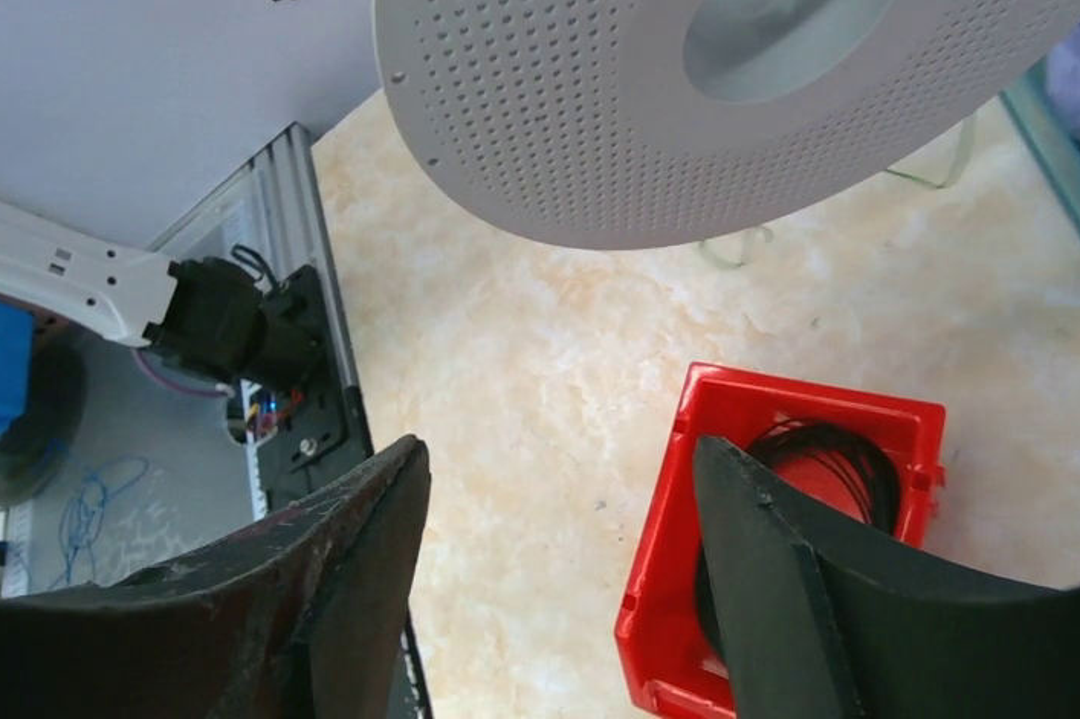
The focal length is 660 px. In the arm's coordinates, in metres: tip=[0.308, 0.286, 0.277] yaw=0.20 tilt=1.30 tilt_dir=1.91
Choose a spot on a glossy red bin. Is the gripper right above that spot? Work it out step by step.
Glossy red bin: at (737, 402)
Going straight down, the gripper lands at: (776, 558)
Error right in the image ~ -0.001 m
Error up in the image ~ 0.073 m
Image right, in the arm's axes = (cos(yaw), sin(yaw)) = (cos(0.20), sin(0.20)) = (0.980, 0.199)
Image up, in the arm's axes = (-sin(yaw), cos(yaw)) = (-0.199, 0.980)
Move = error right * image right + error up * image up = -0.001 * (0.980, 0.199) + 0.073 * (-0.199, 0.980) = (-0.016, 0.071) m
Goal = tip + move = (0.308, 0.286) + (-0.016, 0.071) = (0.292, 0.357) m
Distance to move = sqrt((-0.016)**2 + 0.071**2) = 0.073 m
Lined up (within 0.02 m)? 0.073 >= 0.02, so no
